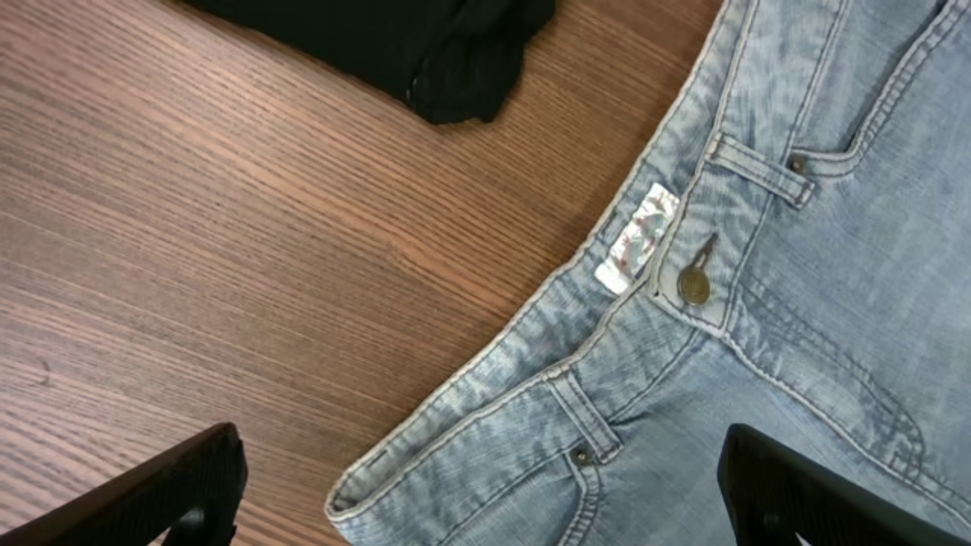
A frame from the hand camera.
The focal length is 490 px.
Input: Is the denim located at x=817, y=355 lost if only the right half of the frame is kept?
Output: No.
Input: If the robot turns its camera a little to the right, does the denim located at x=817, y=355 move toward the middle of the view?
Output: Yes.
